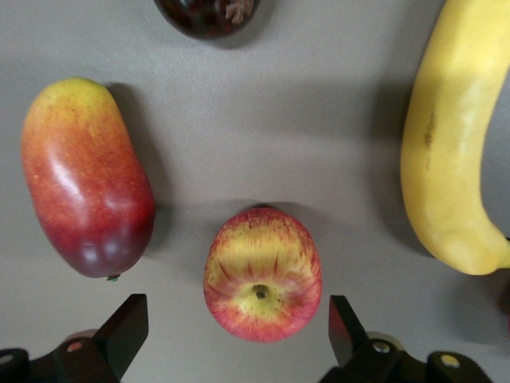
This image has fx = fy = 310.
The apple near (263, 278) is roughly 6.4 cm across.
